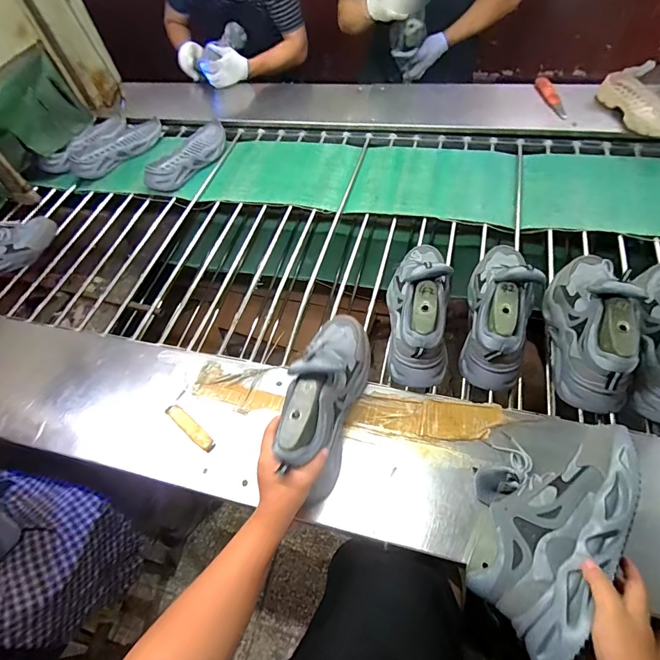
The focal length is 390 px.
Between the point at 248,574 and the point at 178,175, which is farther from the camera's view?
the point at 178,175

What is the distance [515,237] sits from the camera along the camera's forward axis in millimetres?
943

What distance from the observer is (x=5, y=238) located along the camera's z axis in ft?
3.407

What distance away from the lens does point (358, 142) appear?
125.0 centimetres

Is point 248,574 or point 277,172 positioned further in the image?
point 277,172

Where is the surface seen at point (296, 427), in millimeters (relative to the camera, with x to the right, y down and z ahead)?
(-44, 130, 528)

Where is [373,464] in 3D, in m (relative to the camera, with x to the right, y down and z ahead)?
(0.070, 0.215, 0.631)

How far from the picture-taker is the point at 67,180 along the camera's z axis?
1.312 meters

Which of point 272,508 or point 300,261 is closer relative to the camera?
point 272,508

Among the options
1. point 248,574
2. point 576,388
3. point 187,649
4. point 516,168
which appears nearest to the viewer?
point 187,649

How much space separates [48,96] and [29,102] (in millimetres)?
84

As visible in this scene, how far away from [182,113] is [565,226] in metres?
1.536

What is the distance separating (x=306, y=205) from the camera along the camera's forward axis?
1.026m

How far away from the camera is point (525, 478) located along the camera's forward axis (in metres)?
0.546

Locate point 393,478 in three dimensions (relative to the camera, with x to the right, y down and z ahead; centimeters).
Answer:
(9.8, 23.2, 61.6)

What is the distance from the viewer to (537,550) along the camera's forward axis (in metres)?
0.474

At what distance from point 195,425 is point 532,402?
0.976 metres

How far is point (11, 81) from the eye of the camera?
1258 millimetres

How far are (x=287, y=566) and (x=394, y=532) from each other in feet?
2.716

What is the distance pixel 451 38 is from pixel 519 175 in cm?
78.1

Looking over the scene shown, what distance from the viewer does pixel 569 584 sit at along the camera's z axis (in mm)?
442

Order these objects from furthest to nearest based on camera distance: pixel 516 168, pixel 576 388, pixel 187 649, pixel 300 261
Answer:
pixel 300 261 > pixel 516 168 > pixel 576 388 > pixel 187 649

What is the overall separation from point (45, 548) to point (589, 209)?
4.574 feet
